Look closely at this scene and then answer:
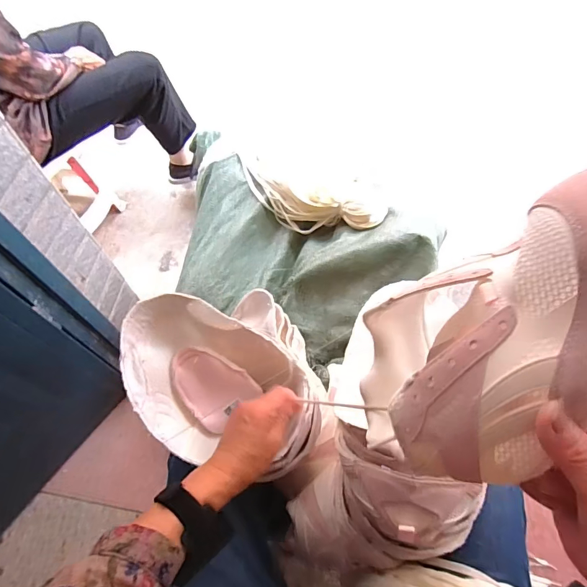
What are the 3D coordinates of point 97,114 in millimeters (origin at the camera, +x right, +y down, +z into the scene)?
(-506, -464, 1061)

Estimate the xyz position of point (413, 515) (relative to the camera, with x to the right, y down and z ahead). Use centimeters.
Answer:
(12.1, 22.3, 38.9)

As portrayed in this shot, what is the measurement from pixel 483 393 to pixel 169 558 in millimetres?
285

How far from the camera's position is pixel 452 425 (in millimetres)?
226

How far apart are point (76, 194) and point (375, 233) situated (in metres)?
1.272

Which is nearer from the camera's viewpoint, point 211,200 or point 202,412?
point 202,412

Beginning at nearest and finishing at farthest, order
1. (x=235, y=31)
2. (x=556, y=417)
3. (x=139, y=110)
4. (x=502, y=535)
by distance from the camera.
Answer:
1. (x=556, y=417)
2. (x=502, y=535)
3. (x=139, y=110)
4. (x=235, y=31)

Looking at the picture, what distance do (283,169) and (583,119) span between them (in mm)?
1684

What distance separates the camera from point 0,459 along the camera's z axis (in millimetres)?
757

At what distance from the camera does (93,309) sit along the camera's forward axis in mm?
842

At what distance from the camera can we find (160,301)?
0.437m

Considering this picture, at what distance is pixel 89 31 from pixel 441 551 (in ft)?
4.962

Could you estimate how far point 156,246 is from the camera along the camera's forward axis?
4.321 feet

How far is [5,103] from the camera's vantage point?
0.925m

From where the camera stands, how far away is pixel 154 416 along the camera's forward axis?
44.5 centimetres

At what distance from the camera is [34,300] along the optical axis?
70.3cm

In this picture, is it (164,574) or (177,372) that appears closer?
(164,574)

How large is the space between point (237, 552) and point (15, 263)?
0.546 metres

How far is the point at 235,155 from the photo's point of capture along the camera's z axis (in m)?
0.925

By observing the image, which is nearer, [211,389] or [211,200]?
[211,389]

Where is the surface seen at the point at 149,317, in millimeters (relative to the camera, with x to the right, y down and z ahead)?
(-158, 26, 442)

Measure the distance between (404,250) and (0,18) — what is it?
931 millimetres

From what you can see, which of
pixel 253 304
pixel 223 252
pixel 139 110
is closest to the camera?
pixel 253 304
